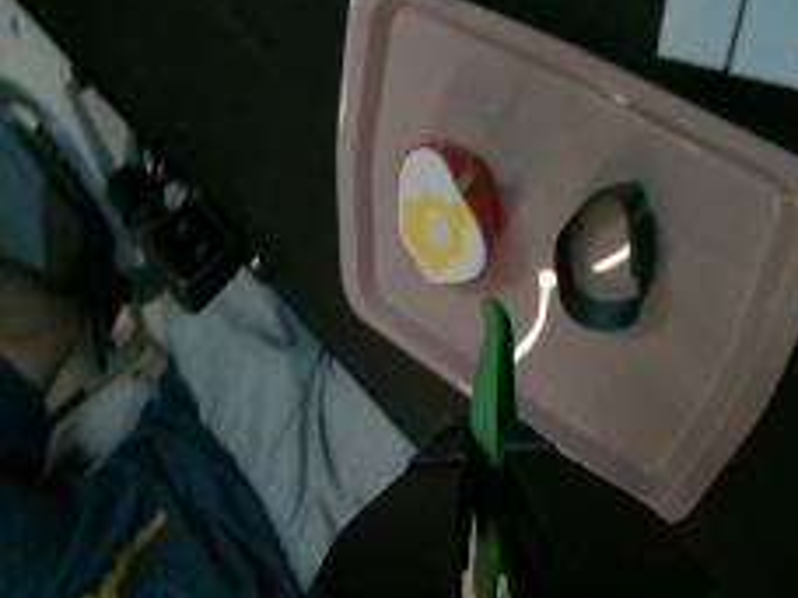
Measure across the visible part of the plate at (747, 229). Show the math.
True size ≈ 22.7 cm
Edges: (340, 142), (785, 364)
Apparent size = √((785 − 340)² + (364 − 142)²) = 497 px
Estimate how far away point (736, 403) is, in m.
0.238
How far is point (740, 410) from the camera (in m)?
0.238
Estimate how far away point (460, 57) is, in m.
0.256
